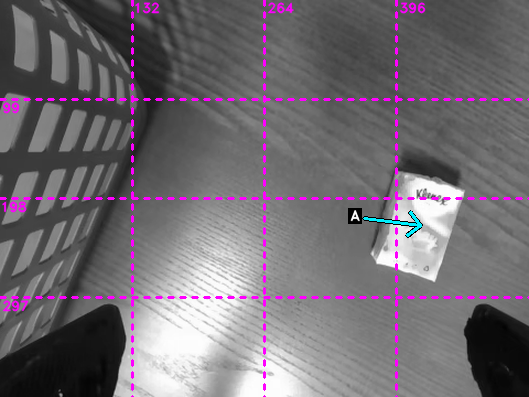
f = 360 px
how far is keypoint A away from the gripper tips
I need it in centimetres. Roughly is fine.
21 centimeters

